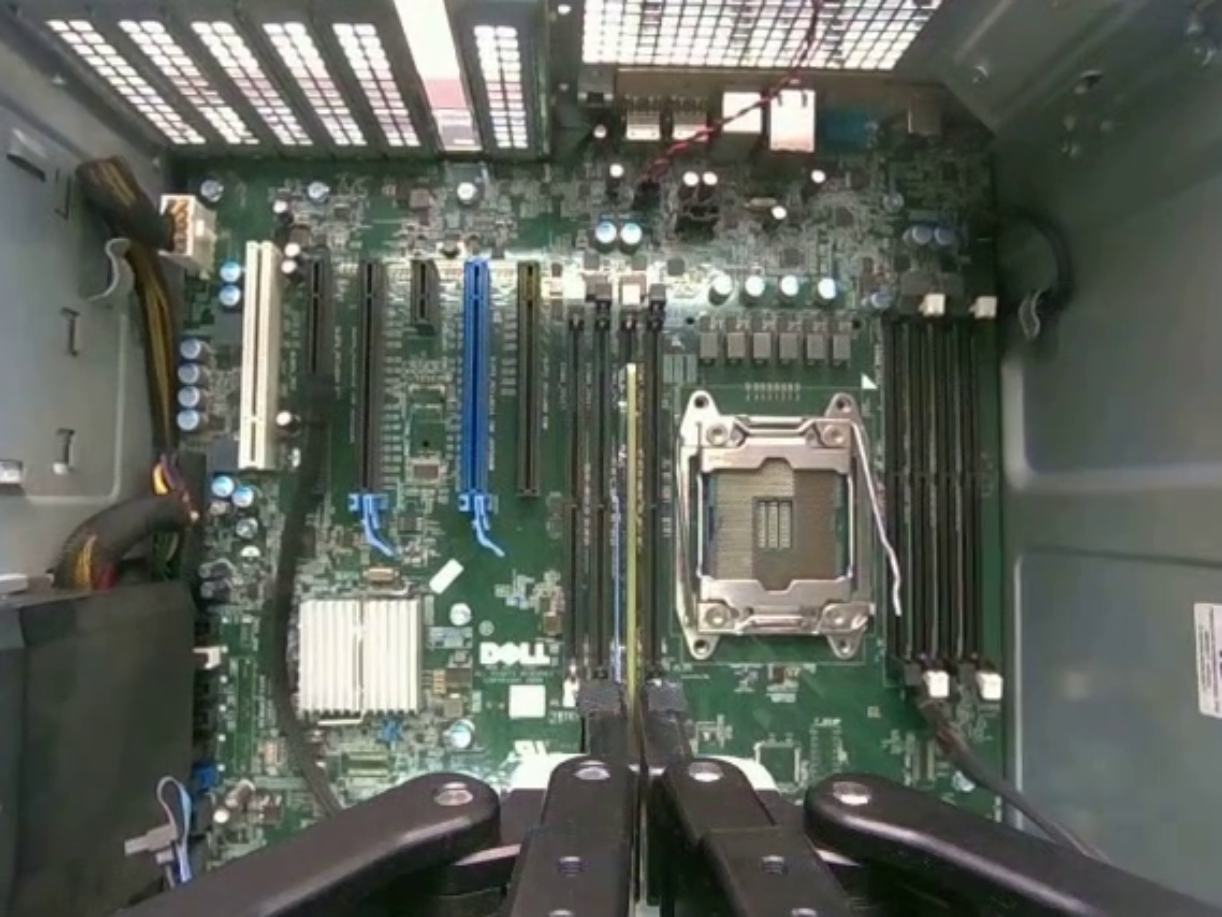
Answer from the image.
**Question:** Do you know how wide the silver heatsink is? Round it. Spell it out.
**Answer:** Five centimetres

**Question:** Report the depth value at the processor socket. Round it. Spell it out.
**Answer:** Thirty-three centimetres

